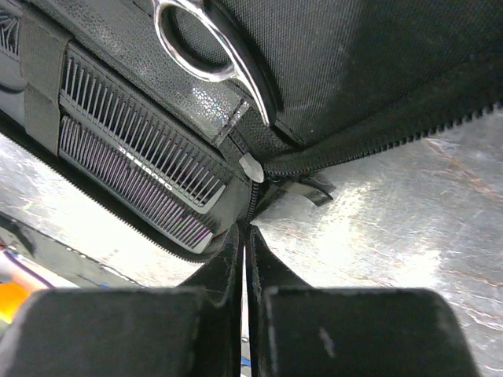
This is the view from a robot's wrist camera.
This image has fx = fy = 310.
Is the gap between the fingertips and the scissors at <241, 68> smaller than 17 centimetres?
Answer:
yes
